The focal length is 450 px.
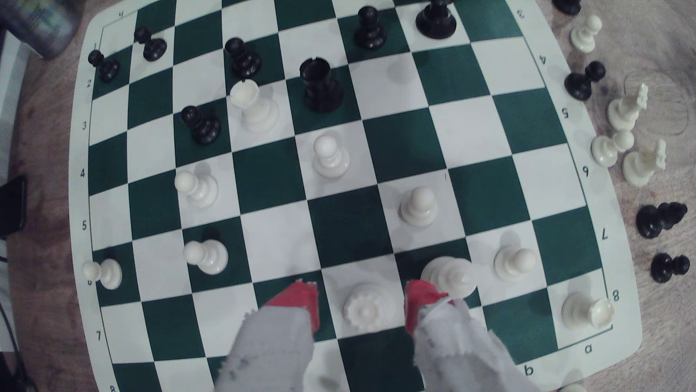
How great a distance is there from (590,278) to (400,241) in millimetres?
108

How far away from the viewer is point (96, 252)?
231 mm

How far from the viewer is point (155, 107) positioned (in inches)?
9.76

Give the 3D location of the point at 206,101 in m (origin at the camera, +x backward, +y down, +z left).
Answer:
(-0.246, -0.062, 0.095)

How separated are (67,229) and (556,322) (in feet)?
1.010

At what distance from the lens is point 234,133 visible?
24.0cm

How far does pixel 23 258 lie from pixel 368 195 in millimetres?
267

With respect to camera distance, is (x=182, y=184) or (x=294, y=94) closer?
(x=182, y=184)

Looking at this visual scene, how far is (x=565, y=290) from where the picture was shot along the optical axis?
0.213 m

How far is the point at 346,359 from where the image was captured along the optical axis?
0.213 metres

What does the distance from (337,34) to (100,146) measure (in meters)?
0.171

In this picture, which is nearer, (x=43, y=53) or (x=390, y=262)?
(x=390, y=262)

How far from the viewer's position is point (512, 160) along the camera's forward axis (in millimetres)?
229

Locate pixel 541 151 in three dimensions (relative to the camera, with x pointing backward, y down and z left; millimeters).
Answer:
(-229, -29, -97)

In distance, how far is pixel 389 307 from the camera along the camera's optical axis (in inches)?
8.48

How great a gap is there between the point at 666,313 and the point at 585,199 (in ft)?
0.317

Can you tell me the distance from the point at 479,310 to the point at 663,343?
0.134 meters

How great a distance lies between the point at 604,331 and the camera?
20.7cm

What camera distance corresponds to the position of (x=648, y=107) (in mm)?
232

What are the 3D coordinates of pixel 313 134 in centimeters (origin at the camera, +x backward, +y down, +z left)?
(-23.7, -3.8, 2.8)
